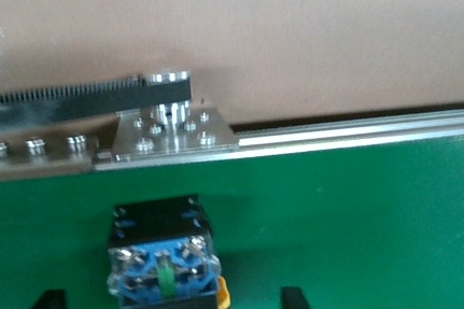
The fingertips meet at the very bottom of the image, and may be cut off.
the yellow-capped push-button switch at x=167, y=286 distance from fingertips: 1 inch
